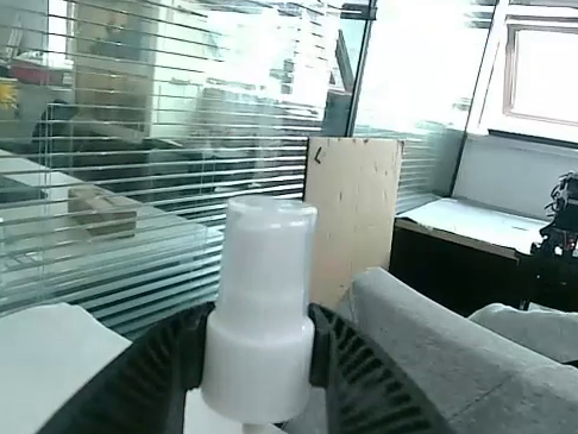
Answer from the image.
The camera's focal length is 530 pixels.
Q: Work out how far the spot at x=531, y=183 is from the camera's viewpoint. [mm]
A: 1999
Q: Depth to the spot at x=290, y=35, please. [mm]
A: 1112
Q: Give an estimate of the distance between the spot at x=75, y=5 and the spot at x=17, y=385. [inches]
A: 20
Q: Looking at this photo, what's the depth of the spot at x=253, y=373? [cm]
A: 12
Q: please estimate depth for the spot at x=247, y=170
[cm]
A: 111
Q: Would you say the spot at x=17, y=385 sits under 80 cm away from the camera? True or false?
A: True.
